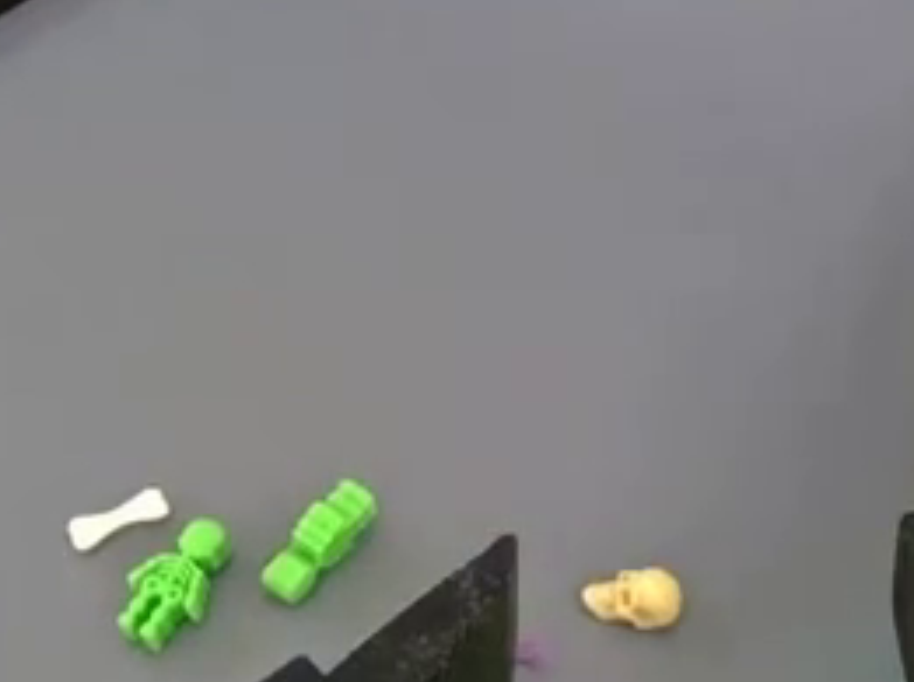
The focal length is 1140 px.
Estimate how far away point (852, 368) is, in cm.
36.3
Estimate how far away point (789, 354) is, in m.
0.36
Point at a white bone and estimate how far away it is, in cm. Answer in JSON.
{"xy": [124, 519], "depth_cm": 29.9}
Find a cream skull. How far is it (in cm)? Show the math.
Location: (639, 599)
Opposite edges: (583, 599), (681, 599)
Size in the image = 681 − 583 = 98 px
Physical size ≈ 2.5 cm
Depth = focal length × physical size ÷ size in the image = 1140 × 2.5 ÷ 98 = 29.1 cm
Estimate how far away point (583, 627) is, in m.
0.30
